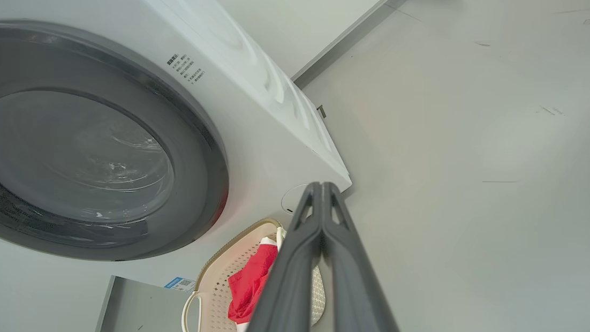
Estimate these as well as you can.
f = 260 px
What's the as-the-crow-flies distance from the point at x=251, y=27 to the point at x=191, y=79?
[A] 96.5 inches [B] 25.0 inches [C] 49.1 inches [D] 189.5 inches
B
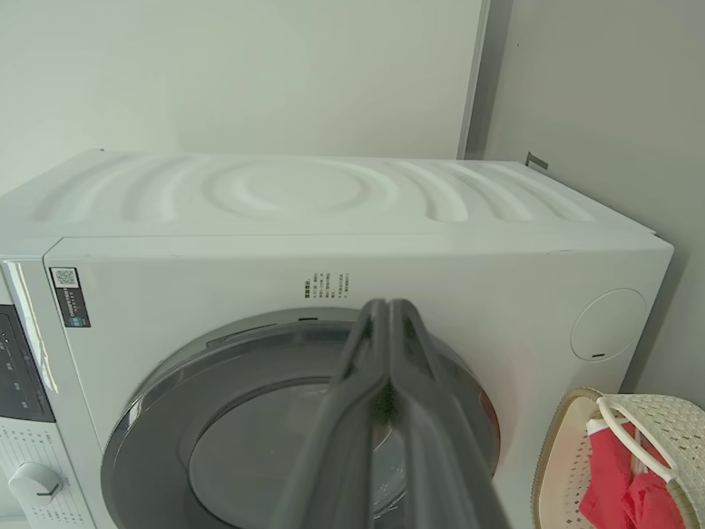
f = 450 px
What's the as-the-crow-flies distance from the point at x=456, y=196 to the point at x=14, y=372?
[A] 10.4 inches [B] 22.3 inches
B
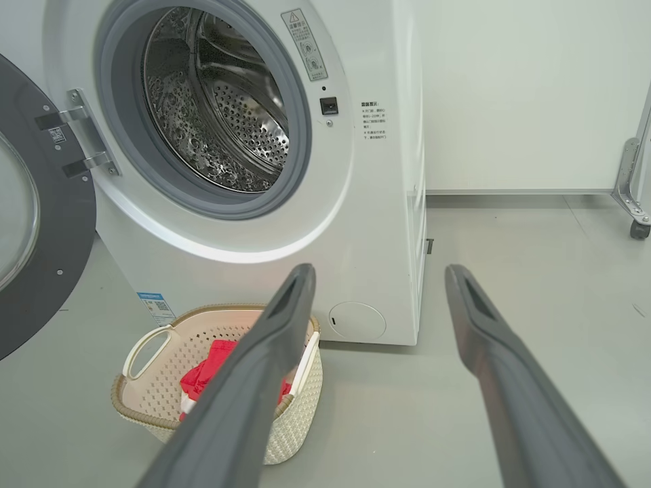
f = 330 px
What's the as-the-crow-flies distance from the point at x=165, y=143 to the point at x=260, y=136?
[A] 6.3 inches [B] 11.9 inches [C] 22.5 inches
B
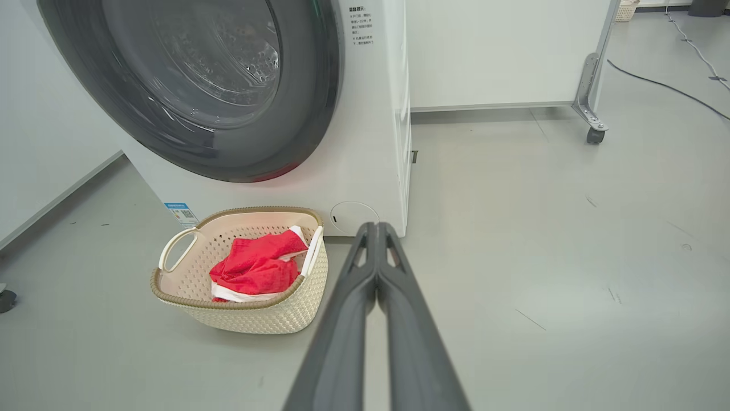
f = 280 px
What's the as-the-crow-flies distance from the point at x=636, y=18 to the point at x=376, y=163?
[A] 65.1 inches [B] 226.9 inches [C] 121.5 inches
C
